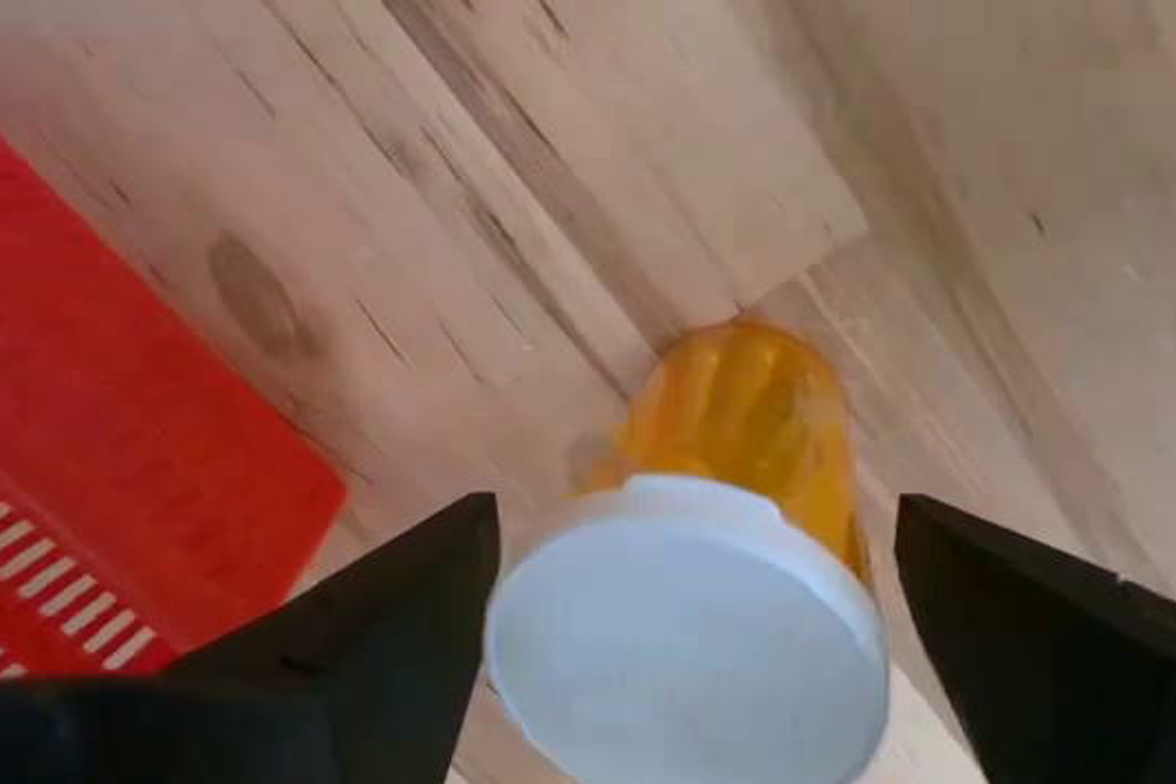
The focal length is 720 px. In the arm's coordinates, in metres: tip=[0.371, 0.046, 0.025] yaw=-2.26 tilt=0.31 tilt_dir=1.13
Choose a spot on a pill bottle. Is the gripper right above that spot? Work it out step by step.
Pill bottle: at (714, 575)
Going straight down, the gripper lands at: (708, 520)
Error right in the image ≈ 0.007 m
Error up in the image ≈ 0.017 m (measured in the arm's xy plane; from this camera angle, the point appears below the landing spot)
Image right, in the arm's axes = (cos(yaw), sin(yaw)) = (cos(-2.26), sin(-2.26)) = (-0.636, -0.772)
Image up, in the arm's axes = (-sin(yaw), cos(yaw)) = (0.772, -0.636)
Move = error right × image right + error up × image up = 0.007 × (-0.636, -0.772) + 0.017 × (0.772, -0.636) = (0.009, -0.016) m
New position = tip + move = (0.371, 0.046) + (0.009, -0.016) = (0.380, 0.030) m
Length of the move = √(0.009² + (-0.016)²) = 0.018 m
Lined up (within 0.02 m)? 0.018 < 0.02, so yes
